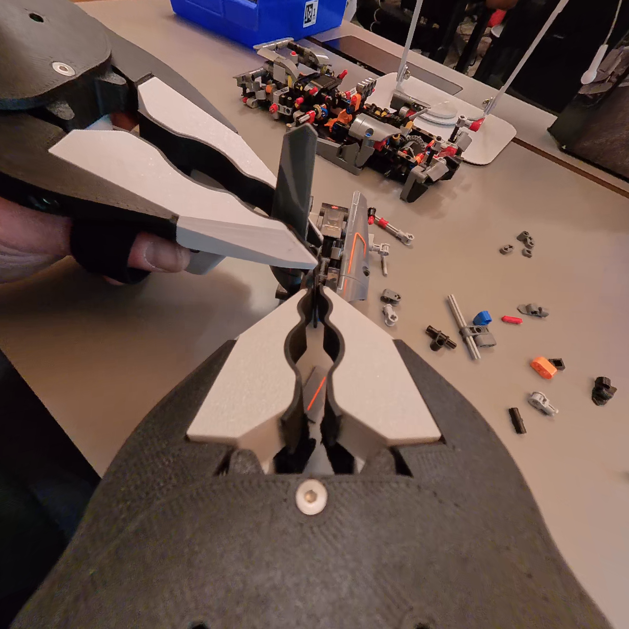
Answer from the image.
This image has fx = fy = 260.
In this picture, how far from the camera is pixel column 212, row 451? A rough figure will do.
6 cm
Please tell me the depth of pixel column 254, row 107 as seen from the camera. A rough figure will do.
33 cm
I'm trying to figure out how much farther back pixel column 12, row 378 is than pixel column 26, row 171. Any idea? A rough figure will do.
11 cm
